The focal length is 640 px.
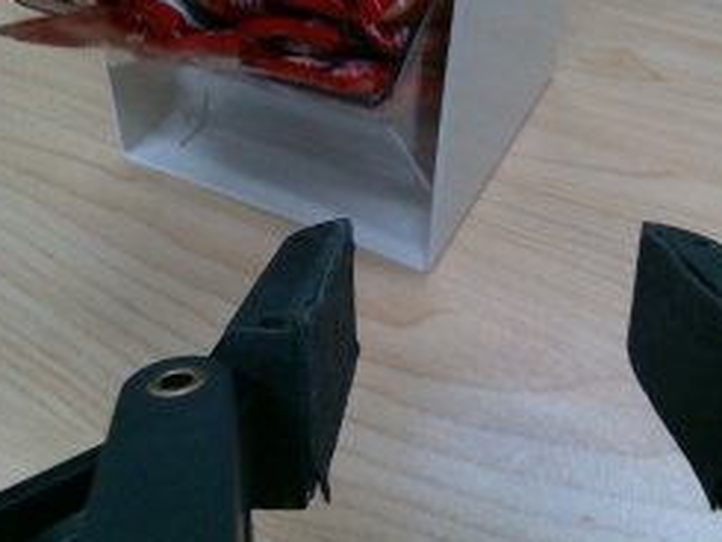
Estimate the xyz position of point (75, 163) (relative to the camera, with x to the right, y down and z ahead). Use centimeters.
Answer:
(-11.2, -4.3, 26.9)

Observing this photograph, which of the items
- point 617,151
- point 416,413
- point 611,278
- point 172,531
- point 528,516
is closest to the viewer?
point 172,531

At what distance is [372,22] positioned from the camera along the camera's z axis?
0.451 ft

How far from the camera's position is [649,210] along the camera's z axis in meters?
0.223

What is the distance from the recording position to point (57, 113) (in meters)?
0.292

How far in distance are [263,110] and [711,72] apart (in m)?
0.199

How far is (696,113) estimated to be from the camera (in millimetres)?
254

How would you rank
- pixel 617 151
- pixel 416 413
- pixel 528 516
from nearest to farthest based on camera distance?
pixel 528 516 < pixel 416 413 < pixel 617 151

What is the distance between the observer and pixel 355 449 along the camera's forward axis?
18.0 cm

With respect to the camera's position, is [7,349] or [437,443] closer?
[437,443]

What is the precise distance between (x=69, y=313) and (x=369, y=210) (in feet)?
0.343

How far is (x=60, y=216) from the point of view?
0.822 feet

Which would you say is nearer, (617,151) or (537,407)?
(537,407)

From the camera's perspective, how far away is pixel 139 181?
10.19 inches

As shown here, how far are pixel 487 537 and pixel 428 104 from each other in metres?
0.117

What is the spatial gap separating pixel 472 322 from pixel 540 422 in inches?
1.52

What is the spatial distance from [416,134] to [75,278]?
129 millimetres

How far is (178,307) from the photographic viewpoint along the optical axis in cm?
21.9

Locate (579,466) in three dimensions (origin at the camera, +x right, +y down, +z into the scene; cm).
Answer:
(5.9, 5.3, 16.9)

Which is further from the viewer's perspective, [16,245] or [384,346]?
[16,245]

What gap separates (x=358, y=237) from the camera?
0.744 ft

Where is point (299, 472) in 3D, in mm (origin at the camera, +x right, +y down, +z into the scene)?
(-7, 24, 78)

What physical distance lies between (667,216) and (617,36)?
4.71 inches
